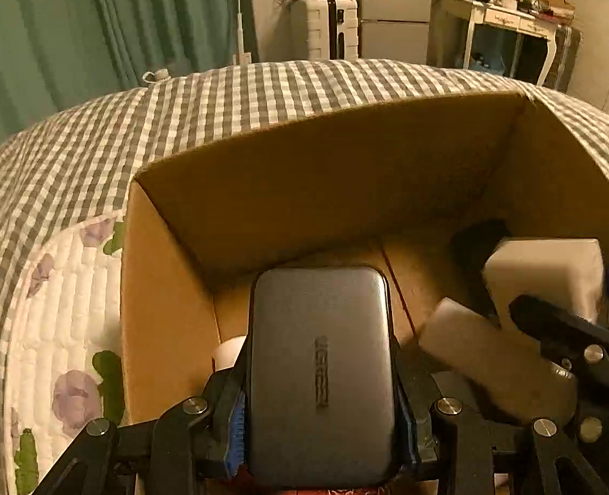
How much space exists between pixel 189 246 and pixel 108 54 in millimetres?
2180

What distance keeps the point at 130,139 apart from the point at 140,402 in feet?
1.06

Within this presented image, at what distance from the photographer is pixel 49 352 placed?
0.581ft

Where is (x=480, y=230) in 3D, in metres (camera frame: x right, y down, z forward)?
(0.121, -0.012, 0.207)

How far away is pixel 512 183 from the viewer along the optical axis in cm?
18.7

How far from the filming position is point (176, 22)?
62.78 inches

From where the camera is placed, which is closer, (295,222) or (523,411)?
(523,411)

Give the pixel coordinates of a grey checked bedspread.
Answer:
[36,149]

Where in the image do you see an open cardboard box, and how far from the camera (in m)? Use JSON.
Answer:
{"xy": [312, 171], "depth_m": 0.162}

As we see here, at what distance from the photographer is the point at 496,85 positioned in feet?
1.24

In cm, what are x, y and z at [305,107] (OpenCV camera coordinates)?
(0.0, -14.5, 32.4)

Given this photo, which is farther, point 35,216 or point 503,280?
point 35,216

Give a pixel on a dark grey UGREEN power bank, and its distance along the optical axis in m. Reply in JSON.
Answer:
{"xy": [320, 371], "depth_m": 0.084}

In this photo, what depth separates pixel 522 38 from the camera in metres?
1.64

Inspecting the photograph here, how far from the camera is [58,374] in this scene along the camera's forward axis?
6.65 inches

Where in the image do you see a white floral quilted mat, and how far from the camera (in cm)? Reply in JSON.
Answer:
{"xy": [63, 300], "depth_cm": 20.4}

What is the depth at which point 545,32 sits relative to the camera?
134.6 cm

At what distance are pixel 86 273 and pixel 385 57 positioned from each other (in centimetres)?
184.4

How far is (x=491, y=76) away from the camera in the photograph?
405 millimetres

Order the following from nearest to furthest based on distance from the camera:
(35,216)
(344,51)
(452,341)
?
1. (452,341)
2. (35,216)
3. (344,51)
